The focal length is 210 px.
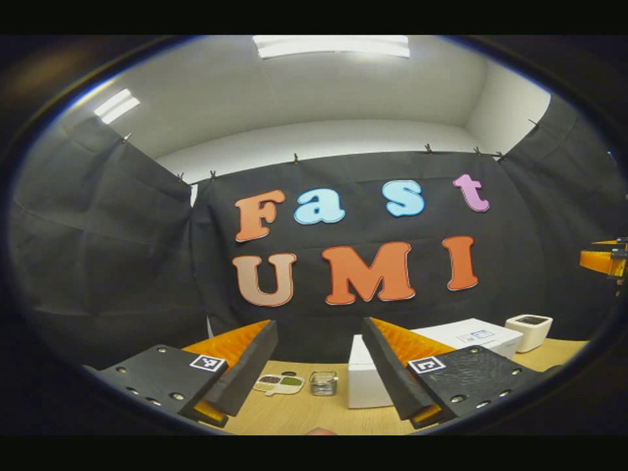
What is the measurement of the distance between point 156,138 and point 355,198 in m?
2.34

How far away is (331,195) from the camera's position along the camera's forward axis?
3.421 feet

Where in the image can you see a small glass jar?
(323, 383)

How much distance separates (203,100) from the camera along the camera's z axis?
53.58 inches

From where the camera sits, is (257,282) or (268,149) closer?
(257,282)

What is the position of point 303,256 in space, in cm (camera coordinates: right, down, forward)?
(-4.5, 10.8, 92.4)

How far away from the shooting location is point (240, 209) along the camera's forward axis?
1153 millimetres

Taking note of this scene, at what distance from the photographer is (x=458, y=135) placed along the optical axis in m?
1.66

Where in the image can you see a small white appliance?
[528, 330]

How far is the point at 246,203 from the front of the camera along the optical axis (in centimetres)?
116.5

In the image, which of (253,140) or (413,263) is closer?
(413,263)

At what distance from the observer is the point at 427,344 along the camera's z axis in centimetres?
9.5

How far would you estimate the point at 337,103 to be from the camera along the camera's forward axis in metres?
1.69

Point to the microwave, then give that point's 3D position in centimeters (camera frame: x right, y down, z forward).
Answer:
(367, 384), at (12.2, 38.1, 34.3)

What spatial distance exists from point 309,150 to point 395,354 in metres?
1.90

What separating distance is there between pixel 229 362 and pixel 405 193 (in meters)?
1.04

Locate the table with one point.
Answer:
(294,415)

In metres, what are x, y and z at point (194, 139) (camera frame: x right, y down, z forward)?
(-1.364, -1.265, 1.871)

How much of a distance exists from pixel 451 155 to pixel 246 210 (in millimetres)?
1275

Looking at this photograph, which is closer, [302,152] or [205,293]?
[205,293]

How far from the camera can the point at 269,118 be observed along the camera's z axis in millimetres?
1812
